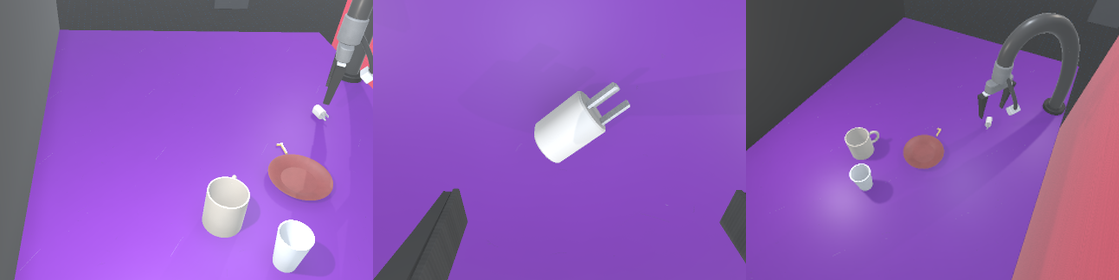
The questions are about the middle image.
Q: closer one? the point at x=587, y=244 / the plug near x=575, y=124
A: I'd say the plug near x=575, y=124.
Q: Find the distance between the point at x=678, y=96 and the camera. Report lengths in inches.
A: Maybe 6.3 in.
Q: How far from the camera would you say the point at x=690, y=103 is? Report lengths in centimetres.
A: Estimated at 16.2 cm.
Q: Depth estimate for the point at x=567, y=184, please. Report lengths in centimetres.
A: Roughly 19.6 cm.
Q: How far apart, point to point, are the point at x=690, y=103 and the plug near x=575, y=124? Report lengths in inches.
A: ~3.1 in
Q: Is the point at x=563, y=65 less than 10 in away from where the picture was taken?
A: yes
